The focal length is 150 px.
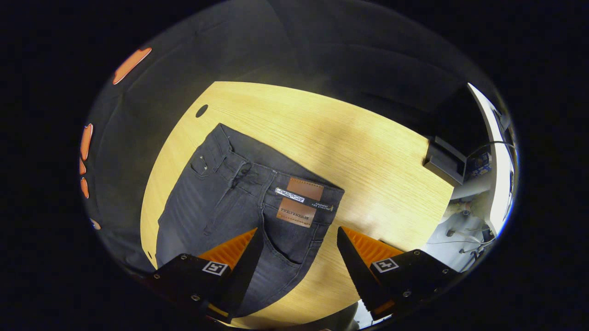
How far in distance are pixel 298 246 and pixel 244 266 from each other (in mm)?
93

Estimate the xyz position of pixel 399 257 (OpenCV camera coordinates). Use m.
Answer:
(0.068, 0.065, 0.061)

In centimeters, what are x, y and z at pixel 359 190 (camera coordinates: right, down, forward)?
(8.1, 3.0, 17.4)

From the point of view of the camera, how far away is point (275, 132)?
245 millimetres

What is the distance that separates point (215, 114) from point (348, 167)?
13.99 inches

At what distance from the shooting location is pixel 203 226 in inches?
8.62

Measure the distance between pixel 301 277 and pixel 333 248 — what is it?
6.8cm

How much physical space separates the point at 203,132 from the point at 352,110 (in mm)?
346

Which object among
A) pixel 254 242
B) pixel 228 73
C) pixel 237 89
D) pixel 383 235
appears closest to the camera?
pixel 254 242

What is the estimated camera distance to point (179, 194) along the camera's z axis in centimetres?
26.8

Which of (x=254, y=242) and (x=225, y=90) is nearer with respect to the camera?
(x=254, y=242)

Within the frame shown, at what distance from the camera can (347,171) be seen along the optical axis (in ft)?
0.61

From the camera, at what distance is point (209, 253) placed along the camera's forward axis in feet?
0.26

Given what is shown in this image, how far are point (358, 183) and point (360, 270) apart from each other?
0.415 feet

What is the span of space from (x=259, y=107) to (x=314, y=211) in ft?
0.83

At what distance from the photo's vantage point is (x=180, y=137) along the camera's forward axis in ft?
1.17

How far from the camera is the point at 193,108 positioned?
1.266 ft

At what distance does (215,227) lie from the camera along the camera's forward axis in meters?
0.20

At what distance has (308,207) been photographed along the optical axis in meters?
0.17

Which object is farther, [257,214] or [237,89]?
[237,89]

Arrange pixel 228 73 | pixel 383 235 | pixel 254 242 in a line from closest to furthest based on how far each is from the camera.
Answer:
pixel 254 242, pixel 383 235, pixel 228 73

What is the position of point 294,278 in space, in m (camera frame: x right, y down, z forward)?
(-0.001, 0.169, 0.150)

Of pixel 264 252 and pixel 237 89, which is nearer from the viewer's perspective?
pixel 264 252
